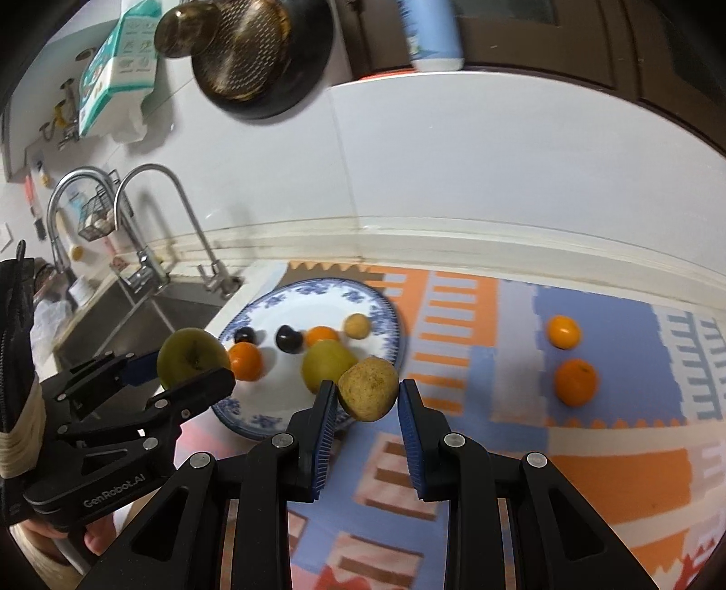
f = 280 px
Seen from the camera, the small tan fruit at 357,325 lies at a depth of 10.8 in.
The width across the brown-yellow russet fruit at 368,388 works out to 1.1 in.
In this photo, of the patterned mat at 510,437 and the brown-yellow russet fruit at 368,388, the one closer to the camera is the brown-yellow russet fruit.
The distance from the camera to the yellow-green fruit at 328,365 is 8.5 in.
